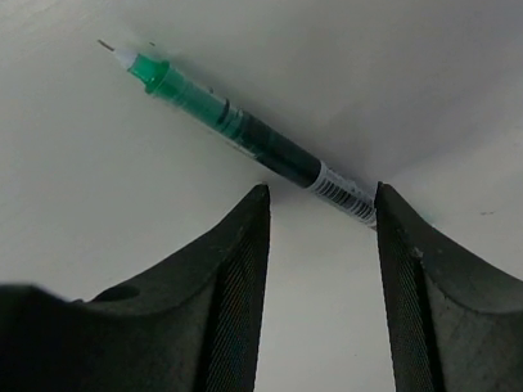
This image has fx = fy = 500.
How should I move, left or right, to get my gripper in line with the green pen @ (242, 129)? Left
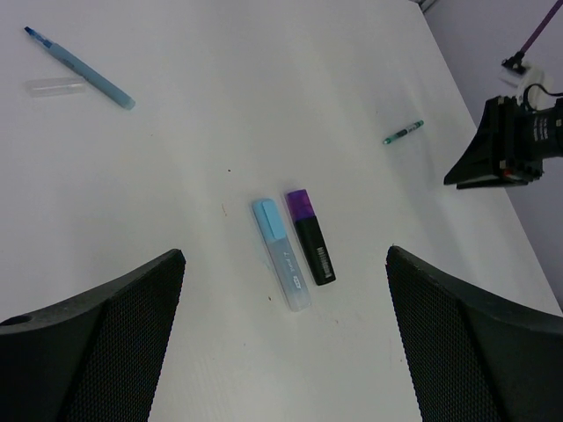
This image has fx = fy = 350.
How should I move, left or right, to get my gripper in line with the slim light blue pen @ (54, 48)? Left
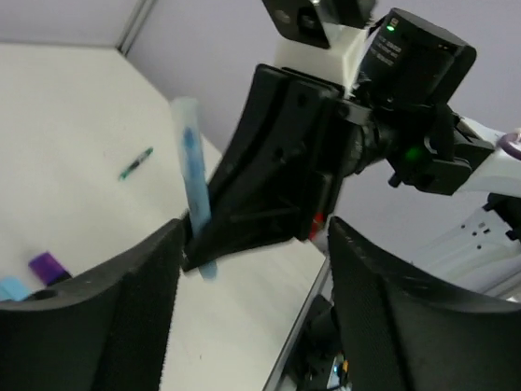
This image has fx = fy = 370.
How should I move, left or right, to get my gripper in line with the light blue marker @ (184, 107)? Left
